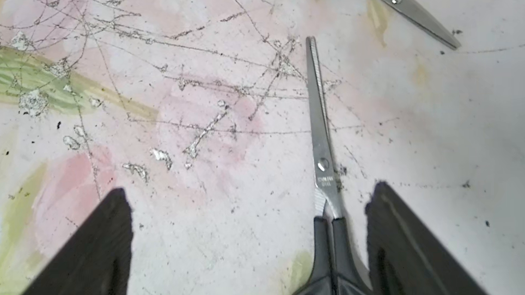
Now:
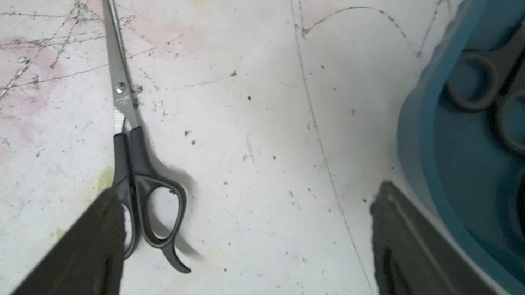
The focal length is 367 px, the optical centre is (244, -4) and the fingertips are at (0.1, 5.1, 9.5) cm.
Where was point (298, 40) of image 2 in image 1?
out of view
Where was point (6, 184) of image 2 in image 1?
[202, 232]
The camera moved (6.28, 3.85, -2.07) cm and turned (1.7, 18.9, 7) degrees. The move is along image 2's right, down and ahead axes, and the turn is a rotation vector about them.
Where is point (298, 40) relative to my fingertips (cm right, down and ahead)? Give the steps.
Same point in image 1: out of view, so can't triangulate
Estimated depth ≈ 23.3 cm
Right of the camera ≈ 3.4 cm
Down from the camera ≈ 2.6 cm
From the fingertips = (right, down, depth) - fingertips = (3.4, 2.6, 23.3) - (0.1, 5.1, 9.5) = (3.3, -2.5, 13.8) cm
Would closing now pinch that exact spot? no
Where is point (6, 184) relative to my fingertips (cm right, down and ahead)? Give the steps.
Same point in image 1: (202, 232)
Lens distortion: small
Corrected for the turn = (202, 232) rotated by (-1.7, -18.9, -7) degrees = (102, 281)
Shift in y = 281 - 184 = 97 px
Pixels from centre = 281 - (-4) = 285 px
Depth = (focal length * move down - pixels from centre * move ahead) / shift = (367 * 3.85 - 285 * (-2.07)) / 97 = (1412.95 - (-589.95)) / 97 = 2002.9 / 97 = 20.6 cm
Right of the camera ≈ -13.4 cm
Down from the camera ≈ 9.9 cm
From the fingertips = (right, down, depth) - fingertips = (-13.4, 9.9, 20.6) - (0.1, 5.1, 9.5) = (-13.5, 4.8, 11.1) cm
Would closing now pinch that exact spot? no
